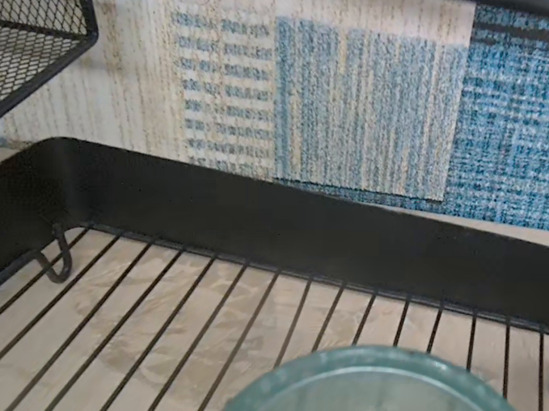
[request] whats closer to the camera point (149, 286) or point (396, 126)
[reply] point (149, 286)
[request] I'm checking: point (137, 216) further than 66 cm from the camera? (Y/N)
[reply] N.
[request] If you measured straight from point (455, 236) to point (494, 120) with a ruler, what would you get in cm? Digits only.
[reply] 15.9
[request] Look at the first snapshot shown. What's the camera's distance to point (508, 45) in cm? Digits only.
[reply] 34.7
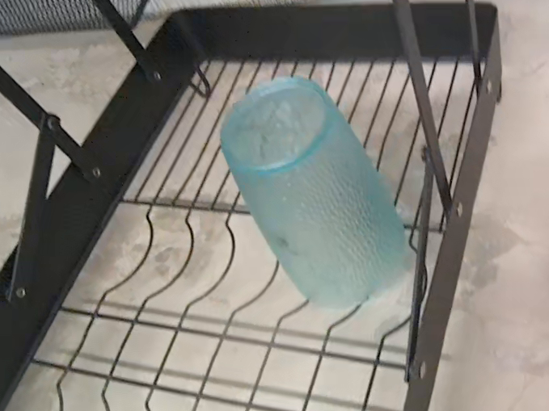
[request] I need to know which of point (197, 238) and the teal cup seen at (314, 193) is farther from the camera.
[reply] point (197, 238)
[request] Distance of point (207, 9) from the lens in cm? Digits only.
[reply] 49.8
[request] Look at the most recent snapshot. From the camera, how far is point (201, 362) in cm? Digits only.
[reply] 36.7
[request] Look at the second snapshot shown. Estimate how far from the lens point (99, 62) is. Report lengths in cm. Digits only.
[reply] 66.1
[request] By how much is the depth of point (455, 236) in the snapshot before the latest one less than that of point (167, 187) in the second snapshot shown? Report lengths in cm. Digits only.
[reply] 22.6
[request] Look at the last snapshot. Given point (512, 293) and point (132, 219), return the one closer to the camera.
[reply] point (512, 293)
